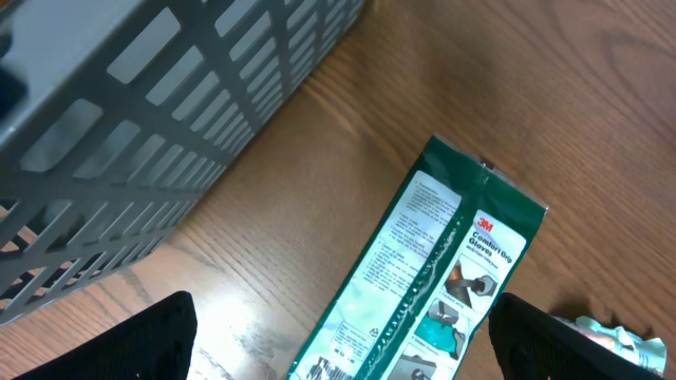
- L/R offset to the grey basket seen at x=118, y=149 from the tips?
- Left: 0.083 m.
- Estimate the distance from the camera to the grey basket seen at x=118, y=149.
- 0.128 m.
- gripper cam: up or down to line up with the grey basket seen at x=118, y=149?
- Up.
